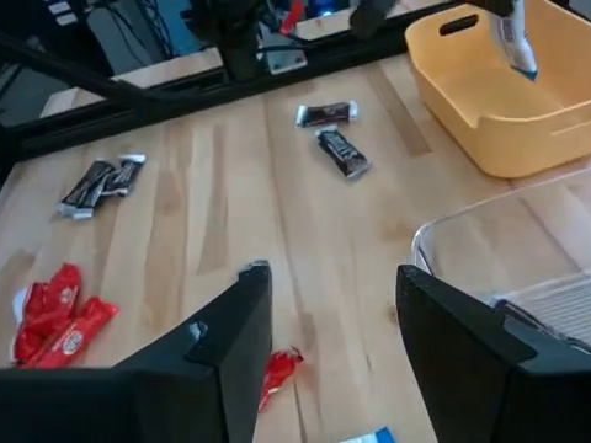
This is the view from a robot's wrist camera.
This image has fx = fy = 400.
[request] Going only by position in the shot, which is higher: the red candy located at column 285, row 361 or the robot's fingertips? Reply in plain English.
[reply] The robot's fingertips are higher in the shot.
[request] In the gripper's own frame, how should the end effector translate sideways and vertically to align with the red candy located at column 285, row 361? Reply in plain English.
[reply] Move the gripper 2.6 cm to the left and 13.2 cm down.
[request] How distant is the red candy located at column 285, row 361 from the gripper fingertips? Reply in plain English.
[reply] About 18.6 cm straight-line.
